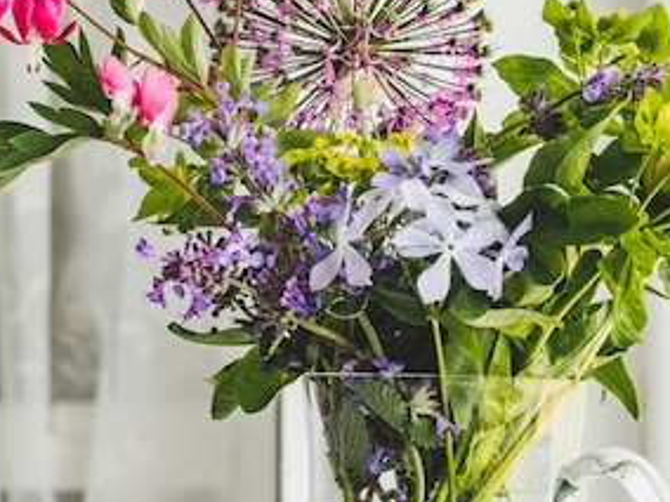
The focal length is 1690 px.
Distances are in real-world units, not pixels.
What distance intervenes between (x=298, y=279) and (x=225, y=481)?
0.92 metres

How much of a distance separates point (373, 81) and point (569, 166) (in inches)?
4.0

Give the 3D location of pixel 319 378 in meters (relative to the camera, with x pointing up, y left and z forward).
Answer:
(-0.05, 0.01, 0.69)

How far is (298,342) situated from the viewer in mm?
693

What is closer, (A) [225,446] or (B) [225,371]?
(B) [225,371]

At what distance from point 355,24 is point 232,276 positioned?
0.13m

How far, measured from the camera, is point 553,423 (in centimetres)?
68

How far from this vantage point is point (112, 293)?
1554 mm

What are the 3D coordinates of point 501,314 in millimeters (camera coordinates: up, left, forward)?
(-25, -64, 649)

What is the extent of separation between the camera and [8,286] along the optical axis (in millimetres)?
1534

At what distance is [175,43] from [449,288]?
0.50ft

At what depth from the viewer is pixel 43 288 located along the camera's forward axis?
1.53m

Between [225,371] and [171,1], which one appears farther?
[171,1]

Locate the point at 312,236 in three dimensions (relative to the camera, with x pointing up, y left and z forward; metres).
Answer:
(0.01, 0.01, 0.64)

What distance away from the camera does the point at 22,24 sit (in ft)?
2.12

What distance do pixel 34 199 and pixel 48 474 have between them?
0.25 meters

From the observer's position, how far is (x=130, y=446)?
4.99 feet

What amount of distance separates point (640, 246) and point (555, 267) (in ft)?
0.12

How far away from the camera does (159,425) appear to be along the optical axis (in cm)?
153

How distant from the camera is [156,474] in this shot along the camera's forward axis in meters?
1.53

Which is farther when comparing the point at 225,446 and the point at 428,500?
the point at 225,446
